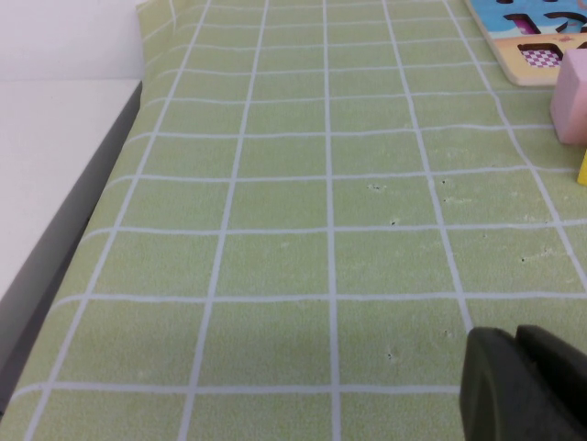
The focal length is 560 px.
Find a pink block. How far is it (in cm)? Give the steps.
Position in the image: (570, 100)
Edge pixels: (568, 50), (568, 143)
Span in the image = 143 - 50 = 93 px
True span ≈ 5.0 cm
Distance from the camera = focal length × true span / span in the image = 560 × 5.0 / 93 = 30.1 cm
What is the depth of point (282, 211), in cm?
27.0
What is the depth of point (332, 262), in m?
0.241
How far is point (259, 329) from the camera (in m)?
0.214
